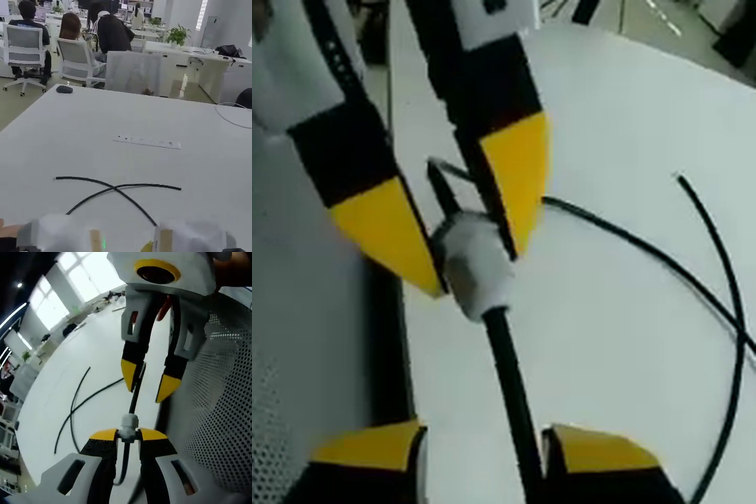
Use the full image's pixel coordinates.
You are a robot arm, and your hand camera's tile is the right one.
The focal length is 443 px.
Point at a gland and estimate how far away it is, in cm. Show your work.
Position in the image: (470, 264)
Edges: (443, 277), (505, 251)
Apparent span = sqrt((505 - 443)**2 + (277 - 251)**2) = 67 px
Actual span ~ 1.9 cm
Depth = focal length * actual span / apparent span = 443 * 1.9 / 67 = 12.6 cm
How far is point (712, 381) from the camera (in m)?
0.317
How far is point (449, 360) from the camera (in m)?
0.259
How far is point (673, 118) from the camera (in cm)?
53.4
